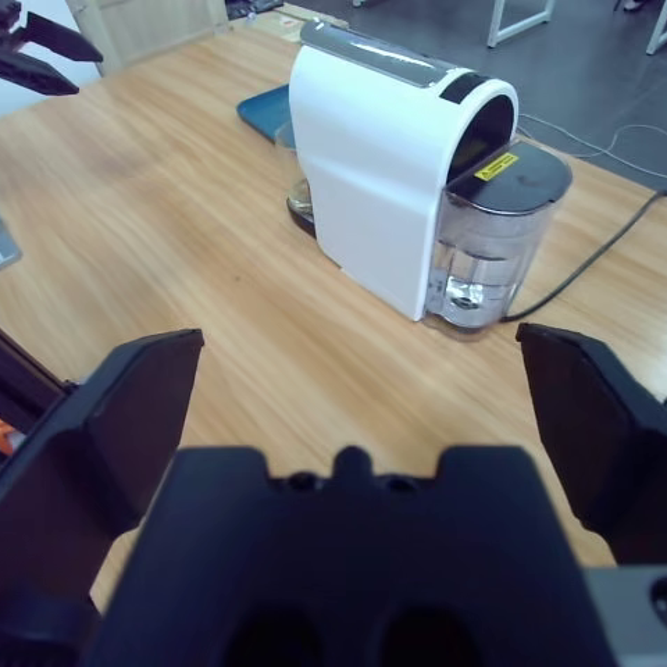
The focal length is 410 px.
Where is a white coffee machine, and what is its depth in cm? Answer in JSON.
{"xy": [393, 124], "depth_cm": 32.8}
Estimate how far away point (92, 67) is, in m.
0.86
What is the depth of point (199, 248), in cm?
54.4
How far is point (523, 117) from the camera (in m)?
2.15
